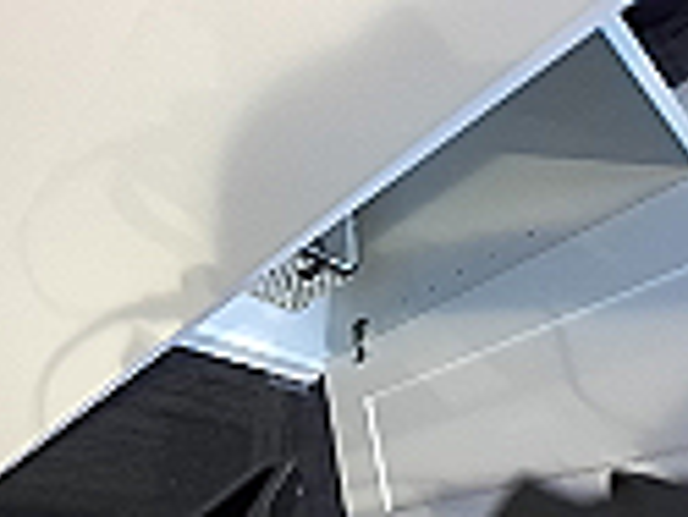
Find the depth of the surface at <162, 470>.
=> 80.1 cm.
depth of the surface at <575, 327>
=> 64.7 cm.
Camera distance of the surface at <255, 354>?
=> 95.5 cm.
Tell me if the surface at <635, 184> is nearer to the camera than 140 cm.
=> Yep.
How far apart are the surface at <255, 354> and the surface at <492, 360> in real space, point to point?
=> 45.5 cm.
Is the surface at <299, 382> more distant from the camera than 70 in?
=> Nope.
